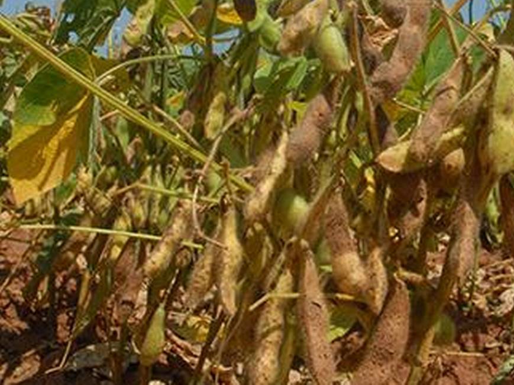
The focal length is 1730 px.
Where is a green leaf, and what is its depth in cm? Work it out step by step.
Location: (49, 129)
Opposite edges: (21, 201), (77, 48)
Apparent span = √((77 - 21)² + (201 - 48)²) = 163 px
True span ≈ 6.8 cm
Depth = focal length · true span / apparent span = 1730 · 6.8 / 163 = 72.2 cm
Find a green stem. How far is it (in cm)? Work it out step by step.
Location: (100, 232)
Opposite edges: (18, 225), (201, 246)
Apparent span = √((201 - 18)² + (246 - 225)²) = 184 px
True span ≈ 8.1 cm
Depth = focal length · true span / apparent span = 1730 · 8.1 / 184 = 76.2 cm
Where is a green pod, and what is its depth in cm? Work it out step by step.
Location: (154, 338)
Opposite edges: (146, 366), (162, 304)
Apparent span = √((162 - 146)² + (366 - 304)²) = 64 px
True span ≈ 2.7 cm
Depth = focal length · true span / apparent span = 1730 · 2.7 / 64 = 73.0 cm
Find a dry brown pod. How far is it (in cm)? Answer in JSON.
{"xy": [404, 45], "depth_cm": 63.7}
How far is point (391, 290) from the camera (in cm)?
65.0
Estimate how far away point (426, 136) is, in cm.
62.8
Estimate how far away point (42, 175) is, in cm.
72.8
